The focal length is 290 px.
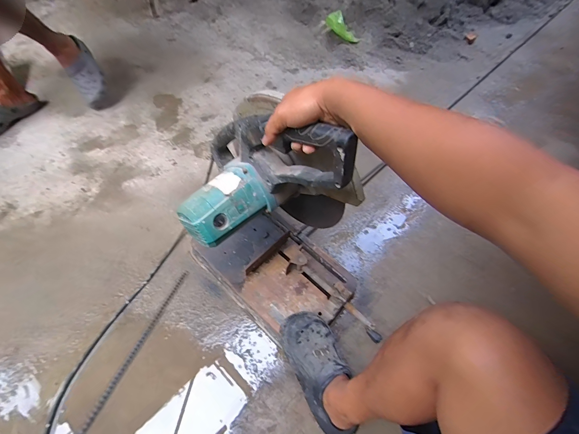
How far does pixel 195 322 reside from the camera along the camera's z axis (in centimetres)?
77.7

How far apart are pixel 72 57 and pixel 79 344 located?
1.031 metres

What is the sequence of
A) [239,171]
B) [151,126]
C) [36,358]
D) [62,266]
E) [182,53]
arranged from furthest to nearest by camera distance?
[182,53] > [151,126] > [62,266] > [36,358] > [239,171]

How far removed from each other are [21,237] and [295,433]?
0.955 metres

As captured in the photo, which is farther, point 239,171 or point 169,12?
point 169,12

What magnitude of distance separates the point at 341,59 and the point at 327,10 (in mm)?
353

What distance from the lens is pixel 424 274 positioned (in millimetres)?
887

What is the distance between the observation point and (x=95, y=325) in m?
0.752

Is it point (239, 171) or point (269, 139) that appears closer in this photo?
point (269, 139)

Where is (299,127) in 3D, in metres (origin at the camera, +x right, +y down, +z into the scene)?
(0.014, -0.121, 0.394)

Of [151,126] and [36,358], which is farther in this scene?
[151,126]

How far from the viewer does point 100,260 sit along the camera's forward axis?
846 millimetres

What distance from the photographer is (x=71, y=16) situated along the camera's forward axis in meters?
1.599

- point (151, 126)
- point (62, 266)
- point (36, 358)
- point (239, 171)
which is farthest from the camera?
point (151, 126)

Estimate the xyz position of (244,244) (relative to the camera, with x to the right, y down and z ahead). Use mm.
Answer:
(-130, 79, 831)

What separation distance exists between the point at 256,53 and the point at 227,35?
0.213m

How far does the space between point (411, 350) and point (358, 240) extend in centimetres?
57.3

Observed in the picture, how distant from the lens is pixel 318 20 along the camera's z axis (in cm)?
163.5

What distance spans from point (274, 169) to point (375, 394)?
1.333ft

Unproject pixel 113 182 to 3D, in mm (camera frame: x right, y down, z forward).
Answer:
(-606, -119, 997)

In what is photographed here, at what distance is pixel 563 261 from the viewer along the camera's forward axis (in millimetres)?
215

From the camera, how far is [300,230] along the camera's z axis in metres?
0.863

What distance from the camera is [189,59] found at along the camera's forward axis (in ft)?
4.591
